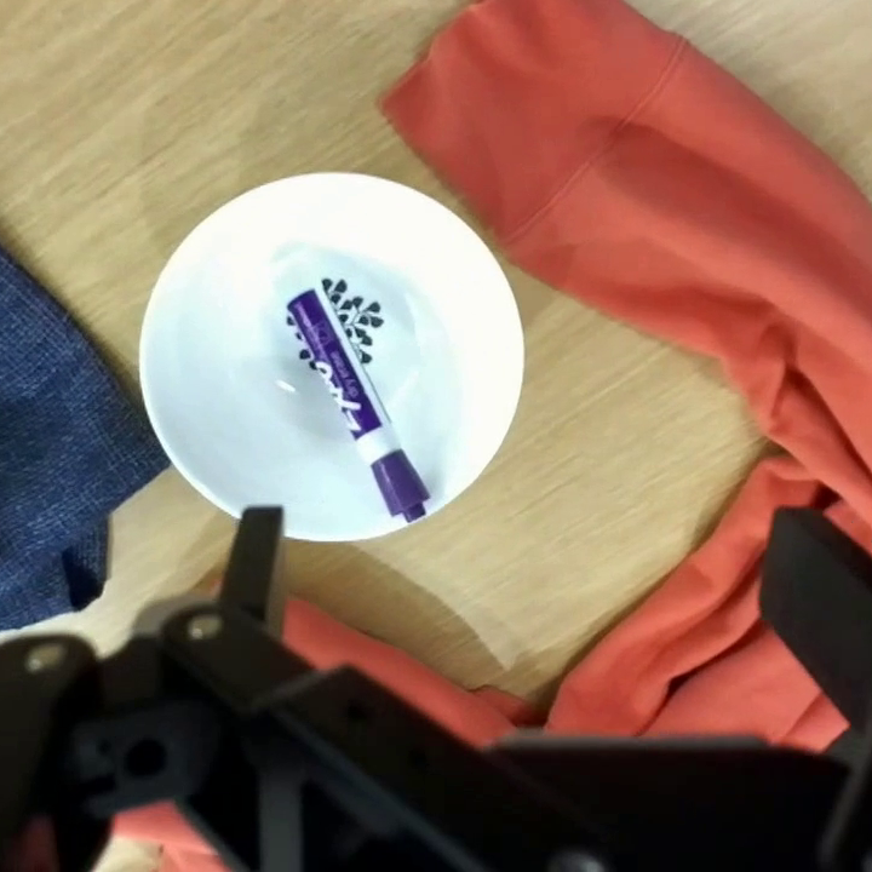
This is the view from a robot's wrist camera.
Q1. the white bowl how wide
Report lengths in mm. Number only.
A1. 147

